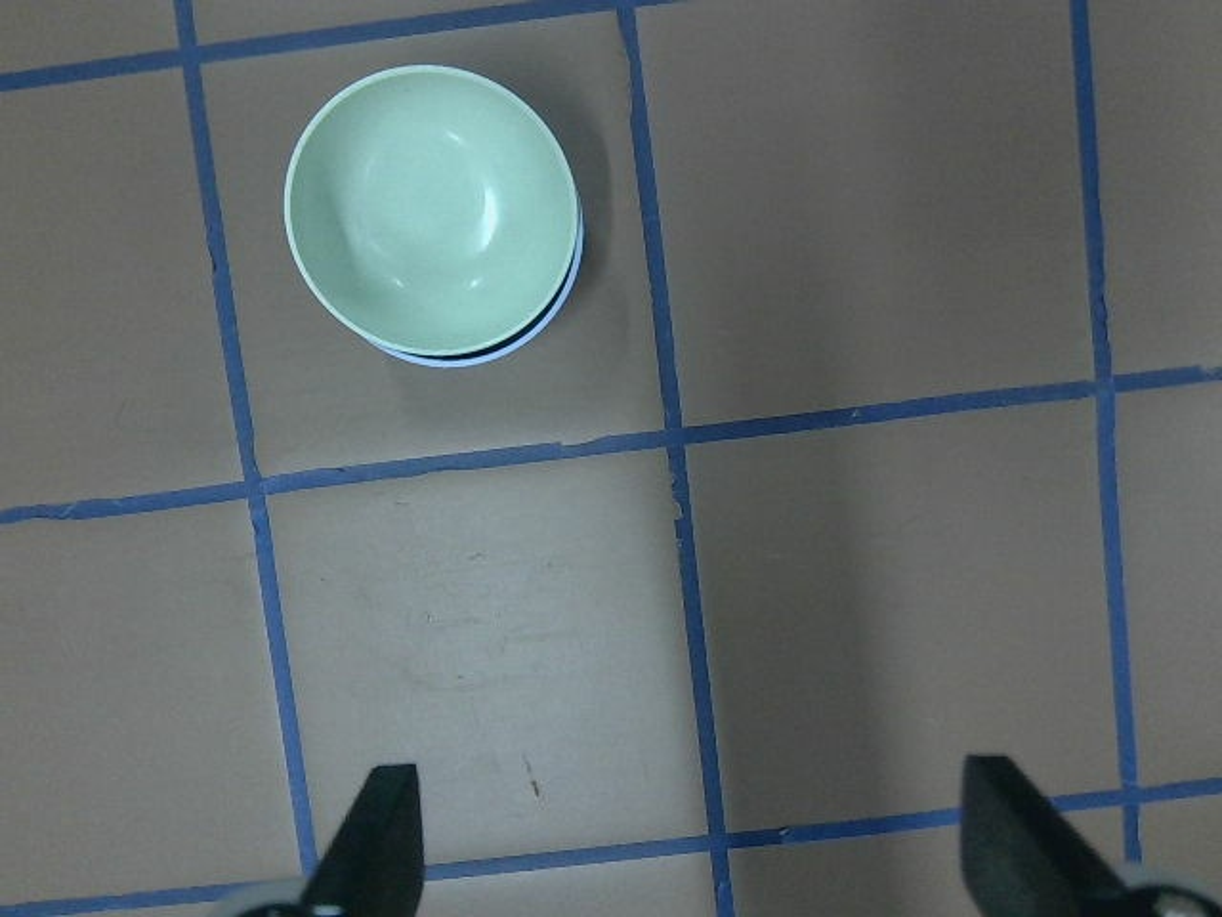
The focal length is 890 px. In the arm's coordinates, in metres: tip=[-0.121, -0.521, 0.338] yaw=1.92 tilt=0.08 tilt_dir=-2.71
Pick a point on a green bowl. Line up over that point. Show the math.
Green bowl: pixel (430, 201)
Spot straight below the gripper: (647, 539)
Gap right in the picture ≈ -0.113 m
Gap up in the picture ≈ 0.188 m
Picture right, in the arm's axes = (cos(yaw), sin(yaw)) = (cos(1.92), sin(1.92)) = (-0.342, 0.940)
Picture up, in the arm's axes = (-sin(yaw), cos(yaw)) = (-0.940, -0.342)
Move = gap right × picture right + gap up × picture up = -0.113 × (-0.342, 0.940) + 0.188 × (-0.940, -0.342) = (-0.138, -0.171) m
Target = tip + move = (-0.121, -0.521) + (-0.138, -0.171) = (-0.259, -0.692) m
Length of the move = √((-0.138)² + (-0.171)²) = 0.220 m
Lined up before moving (within 0.02 m)? 0.220 ≥ 0.02, so no
